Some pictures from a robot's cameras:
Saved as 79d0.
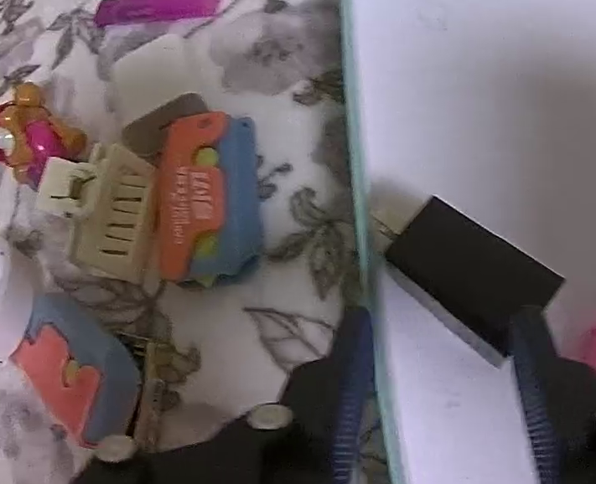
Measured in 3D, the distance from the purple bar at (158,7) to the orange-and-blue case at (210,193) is 13 centimeters.
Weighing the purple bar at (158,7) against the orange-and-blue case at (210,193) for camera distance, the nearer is the orange-and-blue case.
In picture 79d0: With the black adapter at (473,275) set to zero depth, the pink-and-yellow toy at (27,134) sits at 7 centimeters.
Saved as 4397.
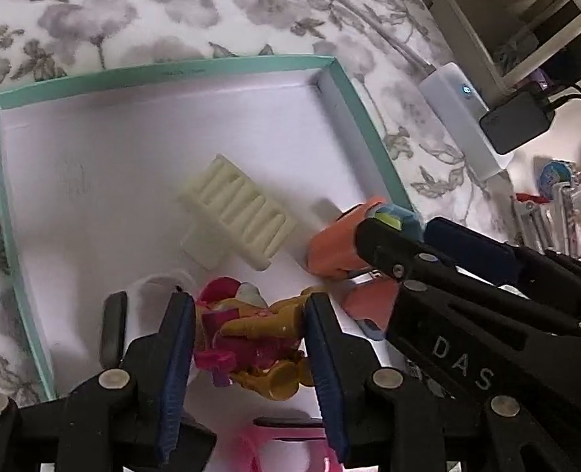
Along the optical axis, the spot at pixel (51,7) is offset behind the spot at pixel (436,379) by 11 centimeters.
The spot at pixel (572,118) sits 54 centimeters from the camera.
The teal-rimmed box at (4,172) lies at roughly 16 centimeters from the camera.
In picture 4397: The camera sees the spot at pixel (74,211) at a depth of 19 centimeters.
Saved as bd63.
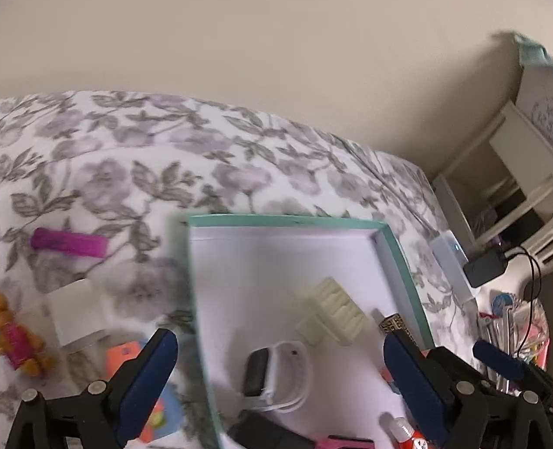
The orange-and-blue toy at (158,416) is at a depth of 13 centimeters.
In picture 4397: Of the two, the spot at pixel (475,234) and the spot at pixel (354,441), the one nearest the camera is the spot at pixel (354,441).
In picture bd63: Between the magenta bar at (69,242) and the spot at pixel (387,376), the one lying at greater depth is the spot at pixel (387,376).
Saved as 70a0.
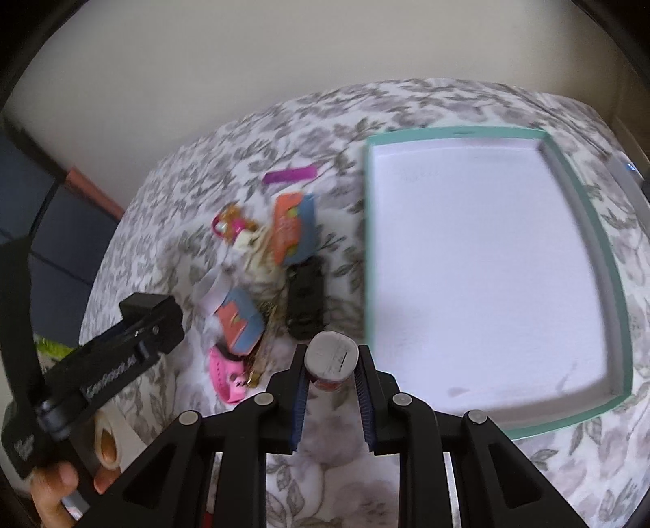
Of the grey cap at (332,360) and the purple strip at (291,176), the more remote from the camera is the purple strip.
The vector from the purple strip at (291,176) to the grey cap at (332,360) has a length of 26 centimeters.
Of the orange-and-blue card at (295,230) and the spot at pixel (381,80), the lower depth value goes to the orange-and-blue card at (295,230).
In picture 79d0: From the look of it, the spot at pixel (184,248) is 19 centimeters from the camera.
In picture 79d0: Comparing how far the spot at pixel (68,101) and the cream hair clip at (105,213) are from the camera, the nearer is the cream hair clip at (105,213).
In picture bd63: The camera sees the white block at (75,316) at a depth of 14 centimeters.
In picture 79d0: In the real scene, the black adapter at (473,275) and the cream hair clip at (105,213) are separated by 14 centimeters, point to point.
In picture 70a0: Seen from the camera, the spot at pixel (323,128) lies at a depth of 33 centimeters.
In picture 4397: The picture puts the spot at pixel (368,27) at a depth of 36 centimeters.
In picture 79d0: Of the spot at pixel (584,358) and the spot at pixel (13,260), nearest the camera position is the spot at pixel (584,358).
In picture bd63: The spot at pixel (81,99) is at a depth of 29 centimeters.
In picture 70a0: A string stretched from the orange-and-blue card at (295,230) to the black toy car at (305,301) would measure 7 centimeters.
